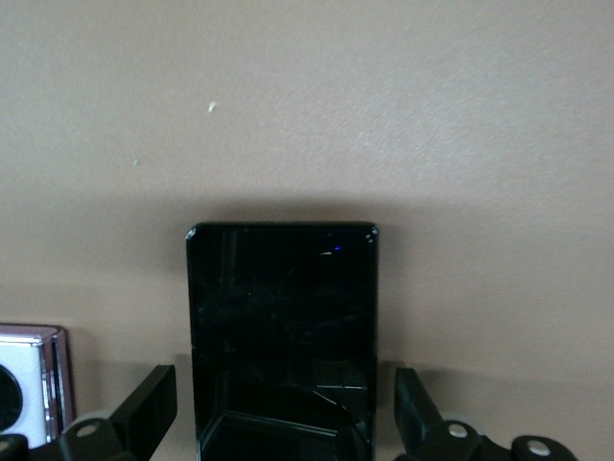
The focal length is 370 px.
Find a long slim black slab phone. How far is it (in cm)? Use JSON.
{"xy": [284, 326], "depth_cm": 13.1}
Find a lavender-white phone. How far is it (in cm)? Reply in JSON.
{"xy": [24, 384], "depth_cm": 14.7}
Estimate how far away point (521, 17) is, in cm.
12.4
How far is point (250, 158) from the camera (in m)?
0.138
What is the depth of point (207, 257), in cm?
13.0
